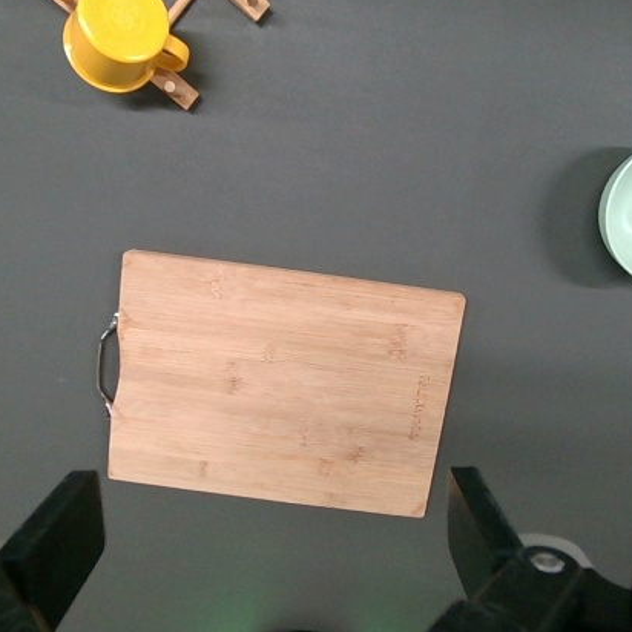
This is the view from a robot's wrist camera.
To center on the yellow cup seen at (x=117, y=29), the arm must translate left.
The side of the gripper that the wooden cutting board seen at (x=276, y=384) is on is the left.
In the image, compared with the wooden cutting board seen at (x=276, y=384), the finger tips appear lower.
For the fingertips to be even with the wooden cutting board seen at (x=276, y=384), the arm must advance 41.6 cm.
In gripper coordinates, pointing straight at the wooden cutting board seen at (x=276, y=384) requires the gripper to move down.
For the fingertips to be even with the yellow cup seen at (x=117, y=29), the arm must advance 29.4 cm.
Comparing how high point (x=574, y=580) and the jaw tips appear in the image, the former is lower.
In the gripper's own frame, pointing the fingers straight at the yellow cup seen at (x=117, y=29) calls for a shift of 13.6 cm left and 22.5 cm up.
